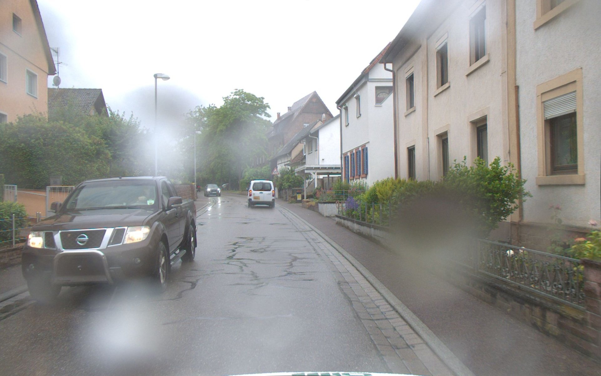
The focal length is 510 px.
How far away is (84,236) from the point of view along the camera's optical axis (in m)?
6.66

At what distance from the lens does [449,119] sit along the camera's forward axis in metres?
14.0

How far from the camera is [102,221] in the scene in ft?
22.1

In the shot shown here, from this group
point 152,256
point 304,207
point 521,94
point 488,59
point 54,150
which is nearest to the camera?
point 152,256

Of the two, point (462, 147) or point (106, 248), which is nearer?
point (106, 248)

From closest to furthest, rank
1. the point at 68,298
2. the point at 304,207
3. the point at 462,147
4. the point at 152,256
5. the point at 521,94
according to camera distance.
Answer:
the point at 68,298, the point at 152,256, the point at 521,94, the point at 462,147, the point at 304,207

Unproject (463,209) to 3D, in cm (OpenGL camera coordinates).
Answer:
(264, -40, -847)

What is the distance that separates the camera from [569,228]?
6.22 meters

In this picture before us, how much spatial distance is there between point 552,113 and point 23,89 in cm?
2707

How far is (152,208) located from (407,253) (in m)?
5.00

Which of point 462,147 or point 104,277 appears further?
point 462,147

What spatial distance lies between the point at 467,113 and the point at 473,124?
438 millimetres

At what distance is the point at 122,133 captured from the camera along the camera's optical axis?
85.3 ft

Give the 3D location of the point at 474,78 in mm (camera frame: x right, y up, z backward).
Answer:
(4075, 2440, -12201)

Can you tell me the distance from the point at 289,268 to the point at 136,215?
12.0ft

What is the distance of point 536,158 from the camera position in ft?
30.0

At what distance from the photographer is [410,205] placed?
11725mm

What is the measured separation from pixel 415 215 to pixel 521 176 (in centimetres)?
214

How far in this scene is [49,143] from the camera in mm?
17467

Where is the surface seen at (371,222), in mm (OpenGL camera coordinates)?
(1862, -997, -14209)

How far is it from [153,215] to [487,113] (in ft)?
25.8

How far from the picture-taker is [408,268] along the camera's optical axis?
9.26 metres
